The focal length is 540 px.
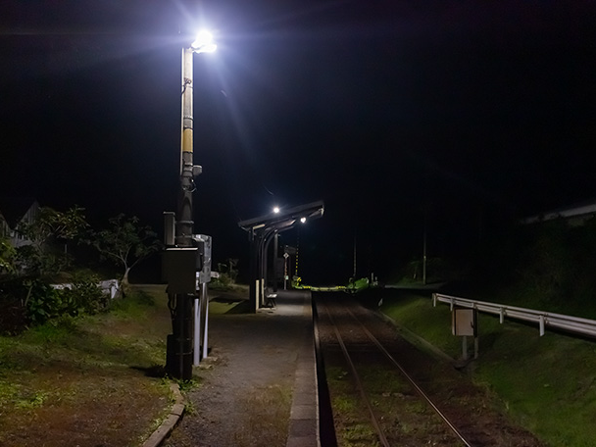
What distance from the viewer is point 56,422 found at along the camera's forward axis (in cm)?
572

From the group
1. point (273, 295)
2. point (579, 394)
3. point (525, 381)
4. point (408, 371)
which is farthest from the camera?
point (273, 295)

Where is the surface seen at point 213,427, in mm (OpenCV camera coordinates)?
(-994, 2398, 6390)

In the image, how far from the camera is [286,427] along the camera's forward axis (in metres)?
6.56

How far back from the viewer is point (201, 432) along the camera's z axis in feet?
20.2

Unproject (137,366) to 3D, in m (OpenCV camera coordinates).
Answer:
(-2.78, 2.48, 9.49)

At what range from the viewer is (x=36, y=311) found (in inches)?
461

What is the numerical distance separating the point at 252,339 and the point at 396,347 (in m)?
5.11

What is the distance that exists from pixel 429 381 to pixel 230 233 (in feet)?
181

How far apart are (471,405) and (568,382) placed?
1.71 m

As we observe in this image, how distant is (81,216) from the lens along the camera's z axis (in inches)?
655

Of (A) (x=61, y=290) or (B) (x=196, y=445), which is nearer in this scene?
(B) (x=196, y=445)

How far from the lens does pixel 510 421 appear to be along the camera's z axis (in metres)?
8.99

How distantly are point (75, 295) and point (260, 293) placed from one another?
36.9 feet

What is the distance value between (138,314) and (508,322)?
35.1 feet

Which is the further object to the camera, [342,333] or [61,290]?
[342,333]

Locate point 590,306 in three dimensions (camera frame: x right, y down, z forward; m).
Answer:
(8.98, 2.54, 16.46)

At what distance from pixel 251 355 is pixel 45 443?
704cm

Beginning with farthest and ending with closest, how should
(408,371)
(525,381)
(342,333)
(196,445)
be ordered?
(342,333) > (408,371) > (525,381) > (196,445)

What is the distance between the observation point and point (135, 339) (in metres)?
12.5

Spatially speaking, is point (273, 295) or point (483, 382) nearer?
point (483, 382)

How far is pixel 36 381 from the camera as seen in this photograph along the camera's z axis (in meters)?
7.41

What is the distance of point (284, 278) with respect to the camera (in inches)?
1741
